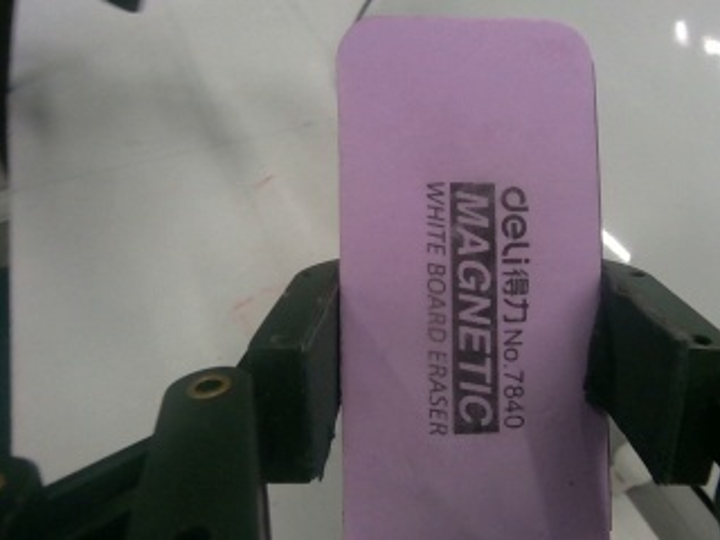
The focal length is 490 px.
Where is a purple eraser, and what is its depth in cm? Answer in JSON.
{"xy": [475, 444], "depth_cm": 9.2}
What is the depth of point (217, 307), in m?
0.21
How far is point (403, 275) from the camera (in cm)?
9.3
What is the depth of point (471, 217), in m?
0.09
